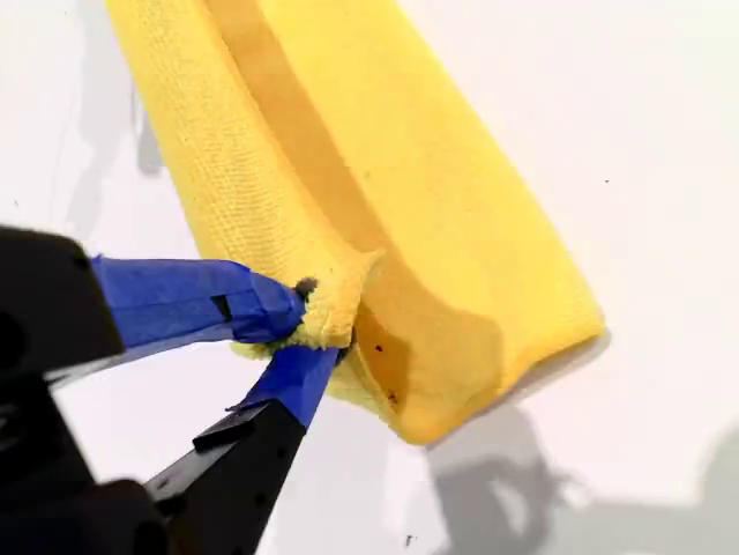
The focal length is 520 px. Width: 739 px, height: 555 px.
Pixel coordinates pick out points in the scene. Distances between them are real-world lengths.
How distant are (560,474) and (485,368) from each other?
4.3cm

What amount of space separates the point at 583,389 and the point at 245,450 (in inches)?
4.83

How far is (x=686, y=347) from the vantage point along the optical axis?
15.2 centimetres

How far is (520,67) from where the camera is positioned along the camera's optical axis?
0.19m

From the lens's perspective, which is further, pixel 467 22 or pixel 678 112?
pixel 467 22

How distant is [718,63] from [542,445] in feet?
0.42

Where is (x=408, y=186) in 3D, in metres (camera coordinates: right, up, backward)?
(0.013, 0.035, -0.201)

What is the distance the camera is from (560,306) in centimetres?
17.0

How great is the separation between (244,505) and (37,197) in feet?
1.45

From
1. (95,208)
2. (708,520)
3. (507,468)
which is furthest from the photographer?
(95,208)

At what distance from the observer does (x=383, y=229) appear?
0.664 ft

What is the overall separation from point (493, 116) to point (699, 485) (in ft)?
0.44

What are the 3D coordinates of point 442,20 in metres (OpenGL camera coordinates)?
(0.027, 0.099, -0.203)

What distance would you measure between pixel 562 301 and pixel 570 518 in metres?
0.07

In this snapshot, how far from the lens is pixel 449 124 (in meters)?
0.20

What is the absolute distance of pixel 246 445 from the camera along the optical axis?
9.0 centimetres

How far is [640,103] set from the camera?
16.0cm

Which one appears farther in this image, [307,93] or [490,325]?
[307,93]

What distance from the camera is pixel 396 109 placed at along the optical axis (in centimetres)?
20.8

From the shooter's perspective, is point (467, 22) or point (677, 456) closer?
point (677, 456)

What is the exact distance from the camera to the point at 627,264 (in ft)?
0.53

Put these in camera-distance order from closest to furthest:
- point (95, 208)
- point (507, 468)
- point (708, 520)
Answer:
point (708, 520)
point (507, 468)
point (95, 208)

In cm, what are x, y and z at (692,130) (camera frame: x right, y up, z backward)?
(9.2, 4.2, -15.1)
